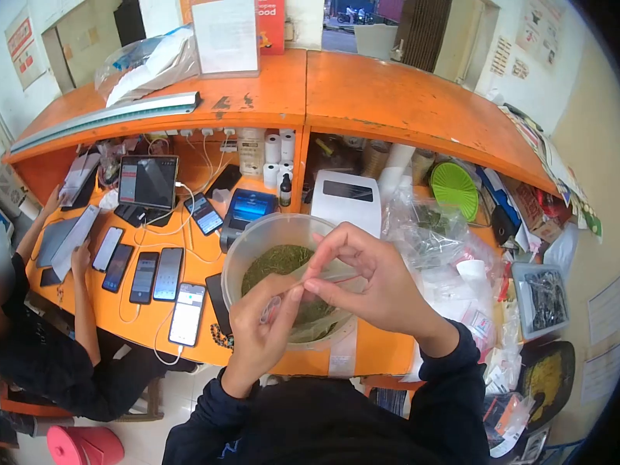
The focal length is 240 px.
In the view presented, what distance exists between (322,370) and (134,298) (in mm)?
537

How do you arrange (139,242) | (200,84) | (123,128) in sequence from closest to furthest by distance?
1. (123,128)
2. (200,84)
3. (139,242)

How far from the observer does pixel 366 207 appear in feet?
1.88

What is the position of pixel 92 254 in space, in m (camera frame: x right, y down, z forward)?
(-0.721, 0.077, 0.553)

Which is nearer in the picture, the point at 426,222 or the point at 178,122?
the point at 178,122

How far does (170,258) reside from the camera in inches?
23.59

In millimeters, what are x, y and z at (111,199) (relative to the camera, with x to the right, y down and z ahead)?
(-722, -122, 652)

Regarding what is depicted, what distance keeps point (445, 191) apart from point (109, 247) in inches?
47.16

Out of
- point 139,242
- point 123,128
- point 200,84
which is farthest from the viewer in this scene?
point 139,242

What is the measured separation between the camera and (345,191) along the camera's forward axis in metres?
0.59

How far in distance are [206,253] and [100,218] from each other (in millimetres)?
480

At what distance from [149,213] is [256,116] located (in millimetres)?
553

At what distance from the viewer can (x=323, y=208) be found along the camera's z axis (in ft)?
1.84

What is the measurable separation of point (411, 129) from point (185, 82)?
50.2cm

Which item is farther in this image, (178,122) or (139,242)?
(139,242)

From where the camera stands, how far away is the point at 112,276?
532mm

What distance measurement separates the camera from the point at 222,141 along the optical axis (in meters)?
0.86

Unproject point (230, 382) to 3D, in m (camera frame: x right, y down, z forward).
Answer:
(-0.085, 0.173, 0.224)

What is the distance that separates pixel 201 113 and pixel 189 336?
501mm

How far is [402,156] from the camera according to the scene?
1.961 feet

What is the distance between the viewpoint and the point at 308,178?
0.84 metres

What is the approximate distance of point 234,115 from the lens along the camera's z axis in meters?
0.37
